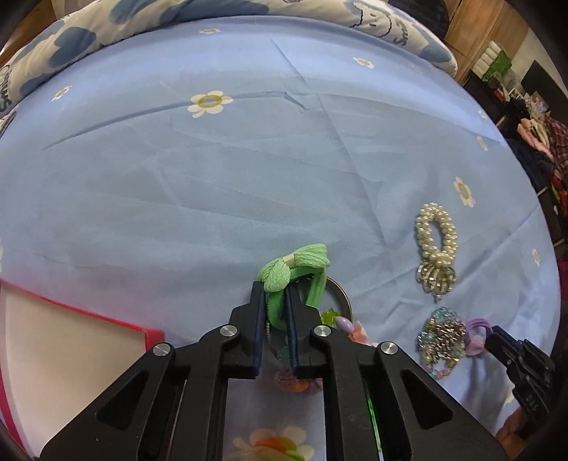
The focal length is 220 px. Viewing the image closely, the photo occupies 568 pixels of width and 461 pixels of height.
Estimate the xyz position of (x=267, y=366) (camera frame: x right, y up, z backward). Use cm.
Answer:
(-0.4, -7.9, -11.2)

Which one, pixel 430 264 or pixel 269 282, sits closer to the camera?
pixel 269 282

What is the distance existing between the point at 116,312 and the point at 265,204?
0.421 ft

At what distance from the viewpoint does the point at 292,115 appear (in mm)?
196

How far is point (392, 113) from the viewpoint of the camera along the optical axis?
23.7cm

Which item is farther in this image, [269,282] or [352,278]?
[352,278]

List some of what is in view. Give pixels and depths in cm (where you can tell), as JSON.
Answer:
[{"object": "red-rimmed white tray", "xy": [71, 340]}, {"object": "bow", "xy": [294, 270], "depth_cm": 12.0}]

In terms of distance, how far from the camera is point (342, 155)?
18.3 centimetres

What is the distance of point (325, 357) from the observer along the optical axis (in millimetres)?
67

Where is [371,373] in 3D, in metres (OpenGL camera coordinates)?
(0.035, -0.051, -0.062)

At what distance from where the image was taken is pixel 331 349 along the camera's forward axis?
66 mm

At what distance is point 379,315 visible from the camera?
13.3cm

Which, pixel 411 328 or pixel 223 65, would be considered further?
pixel 223 65

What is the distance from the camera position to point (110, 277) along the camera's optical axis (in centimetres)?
11.7

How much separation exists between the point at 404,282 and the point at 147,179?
0.21 metres

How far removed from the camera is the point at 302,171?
6.65 inches

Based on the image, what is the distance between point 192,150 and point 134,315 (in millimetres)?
133

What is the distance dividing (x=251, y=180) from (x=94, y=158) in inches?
6.20
